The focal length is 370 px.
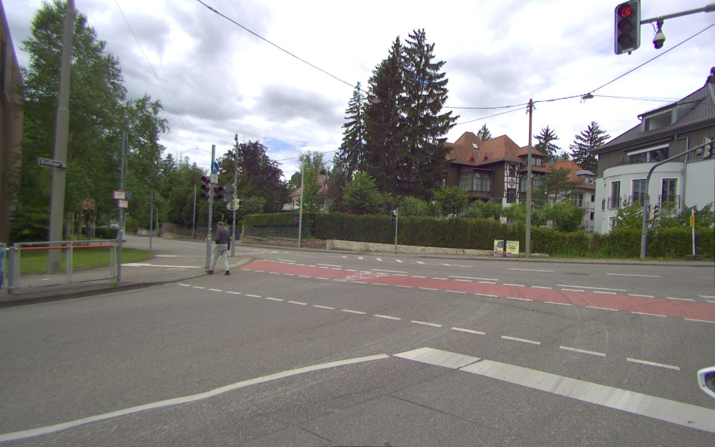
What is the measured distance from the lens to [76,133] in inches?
709

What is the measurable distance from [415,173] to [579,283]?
3274cm

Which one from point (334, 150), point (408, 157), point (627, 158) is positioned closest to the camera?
point (627, 158)

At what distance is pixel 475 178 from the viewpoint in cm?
5198

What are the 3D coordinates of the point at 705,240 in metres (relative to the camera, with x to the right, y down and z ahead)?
(21.20, 0.85, 22.50)

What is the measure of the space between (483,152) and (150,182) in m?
45.0

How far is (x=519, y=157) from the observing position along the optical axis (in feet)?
169

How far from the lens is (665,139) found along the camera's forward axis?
31474 mm

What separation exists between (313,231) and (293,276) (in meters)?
24.1

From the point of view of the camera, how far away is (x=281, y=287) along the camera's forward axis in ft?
29.4

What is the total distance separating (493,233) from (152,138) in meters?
22.7

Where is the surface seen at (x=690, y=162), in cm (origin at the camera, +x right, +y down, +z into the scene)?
(2629, -488, 2918)

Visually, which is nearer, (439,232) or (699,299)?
(699,299)

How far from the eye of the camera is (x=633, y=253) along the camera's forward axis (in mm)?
23323

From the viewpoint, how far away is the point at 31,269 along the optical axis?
417 inches

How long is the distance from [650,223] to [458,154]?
30039 millimetres

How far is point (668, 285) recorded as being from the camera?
959 cm

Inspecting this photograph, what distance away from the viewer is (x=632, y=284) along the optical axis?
9.77 meters

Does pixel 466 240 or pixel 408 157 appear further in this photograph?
pixel 408 157

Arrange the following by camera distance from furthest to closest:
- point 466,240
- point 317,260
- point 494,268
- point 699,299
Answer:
point 466,240
point 317,260
point 494,268
point 699,299

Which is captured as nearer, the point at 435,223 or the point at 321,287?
the point at 321,287

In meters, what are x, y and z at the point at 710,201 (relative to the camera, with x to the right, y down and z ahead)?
(26.37, -1.79, 27.59)

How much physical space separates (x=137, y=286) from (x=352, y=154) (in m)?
50.8
